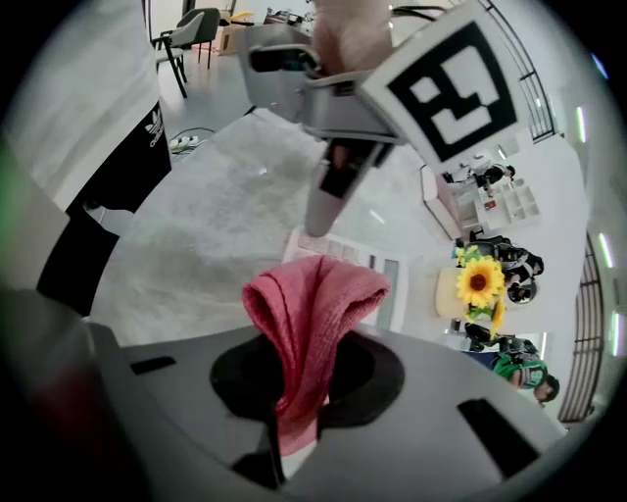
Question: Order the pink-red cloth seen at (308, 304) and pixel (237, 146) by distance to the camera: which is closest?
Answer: The pink-red cloth seen at (308, 304), I think.

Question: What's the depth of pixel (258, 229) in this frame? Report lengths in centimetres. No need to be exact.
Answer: It's about 15 cm away.

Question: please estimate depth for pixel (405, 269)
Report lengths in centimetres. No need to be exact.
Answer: 17 cm.

